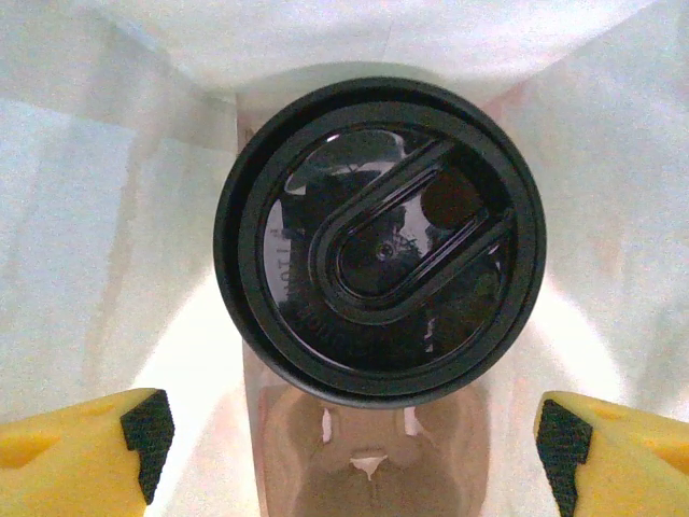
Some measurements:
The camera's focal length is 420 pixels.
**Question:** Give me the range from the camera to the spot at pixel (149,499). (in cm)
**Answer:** 8.6 centimetres

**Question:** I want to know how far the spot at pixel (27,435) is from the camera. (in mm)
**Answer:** 70 millimetres

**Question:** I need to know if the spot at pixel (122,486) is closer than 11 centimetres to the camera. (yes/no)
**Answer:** yes

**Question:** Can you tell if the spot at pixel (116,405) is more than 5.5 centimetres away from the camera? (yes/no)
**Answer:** yes

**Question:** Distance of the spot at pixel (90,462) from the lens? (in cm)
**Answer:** 6.7 centimetres

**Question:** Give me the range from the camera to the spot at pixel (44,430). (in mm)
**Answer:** 71 millimetres

